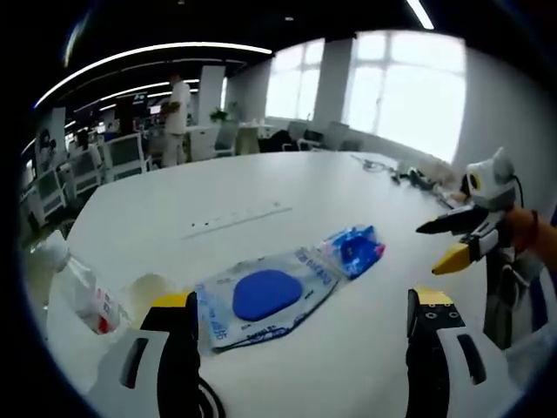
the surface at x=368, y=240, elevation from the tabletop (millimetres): 19
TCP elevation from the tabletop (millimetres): 135
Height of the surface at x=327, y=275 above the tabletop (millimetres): 20
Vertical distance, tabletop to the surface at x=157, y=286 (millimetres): 78
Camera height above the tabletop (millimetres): 242
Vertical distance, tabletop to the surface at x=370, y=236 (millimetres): 27
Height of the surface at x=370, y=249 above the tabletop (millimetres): 16
